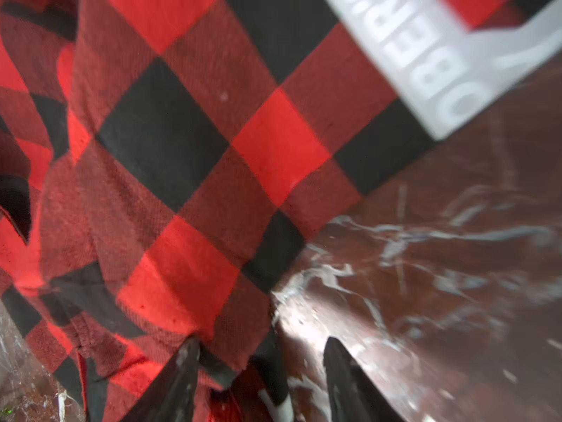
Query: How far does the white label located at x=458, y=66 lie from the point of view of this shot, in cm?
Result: Roughly 9.5 cm.
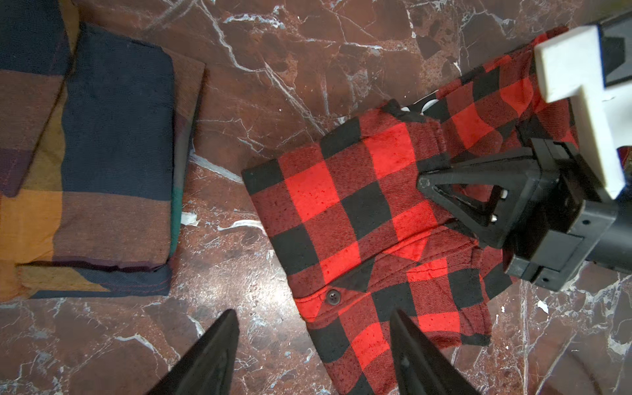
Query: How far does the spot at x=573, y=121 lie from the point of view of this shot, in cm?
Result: Roughly 27.5 cm.
